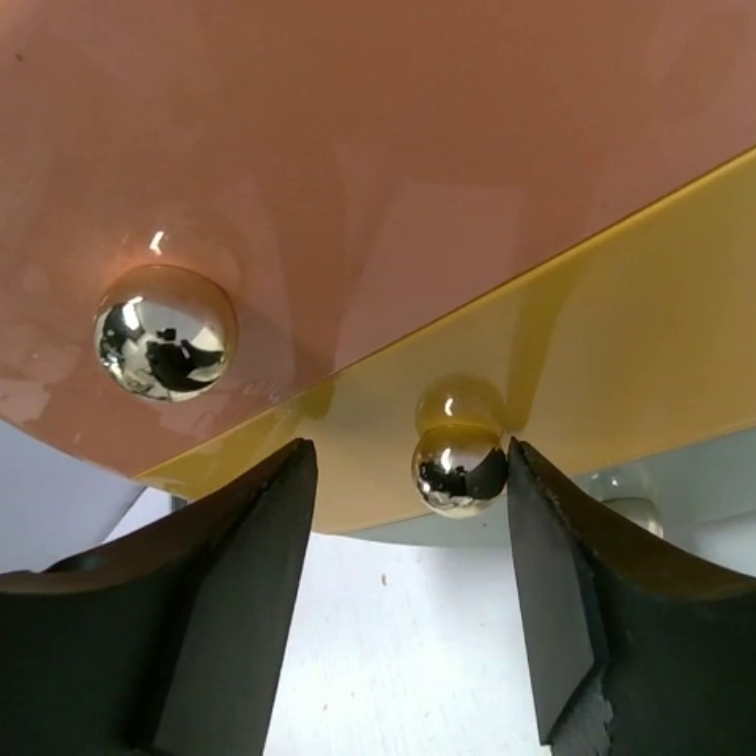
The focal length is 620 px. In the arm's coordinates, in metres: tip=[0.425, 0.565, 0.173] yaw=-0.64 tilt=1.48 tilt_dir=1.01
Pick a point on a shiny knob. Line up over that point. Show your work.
Shiny knob: at (164, 329)
Where the gripper would land: (410, 456)
Gap right in the picture ≈ 0.013 m, after correcting for the viewing angle (in raw pixels, the point is left of the landing spot)
Gap up in the picture ≈ -0.007 m, after correcting for the viewing angle (in raw pixels, the point is above the landing spot)
Picture right, in the arm's axes = (cos(yaw), sin(yaw)) = (cos(-0.64), sin(-0.64)) = (0.802, -0.597)
Picture up, in the arm's axes = (-sin(yaw), cos(yaw)) = (0.597, 0.802)
Move = gap right * picture right + gap up * picture up = 0.013 * (0.802, -0.597) + (-0.007) * (0.597, 0.802) = (0.006, -0.013) m
Target = tip + move = (0.425, 0.565) + (0.006, -0.013) = (0.431, 0.552) m
Length of the move = sqrt(0.006^2 + (-0.013)^2) = 0.014 m
Lined up before moving (within 0.02 m)? 0.014 < 0.02, so yes
